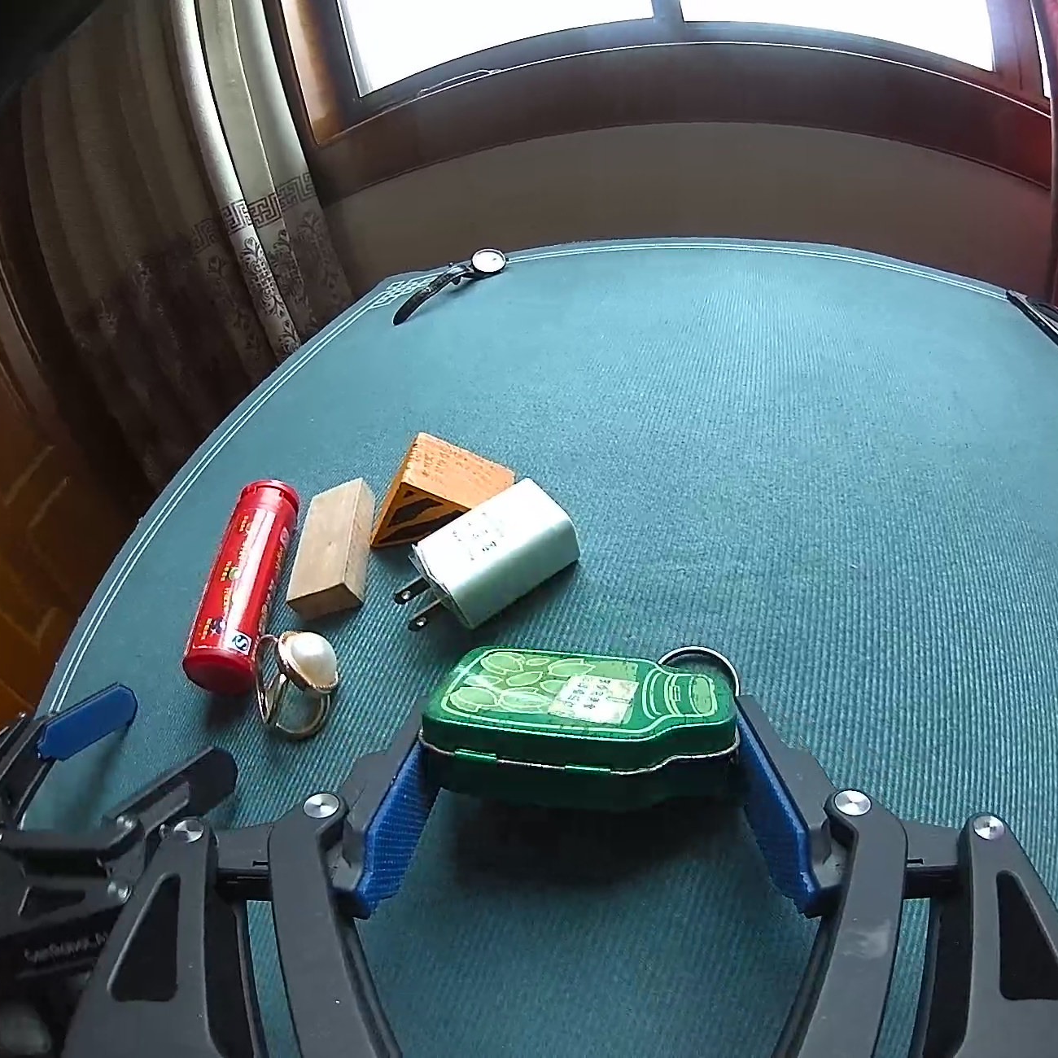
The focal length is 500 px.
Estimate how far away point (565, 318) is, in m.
0.285
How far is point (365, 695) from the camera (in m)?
0.144
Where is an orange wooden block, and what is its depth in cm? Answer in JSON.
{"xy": [439, 479], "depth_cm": 16.8}
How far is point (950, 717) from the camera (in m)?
0.109
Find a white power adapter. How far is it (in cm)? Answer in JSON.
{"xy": [489, 556], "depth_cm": 14.1}
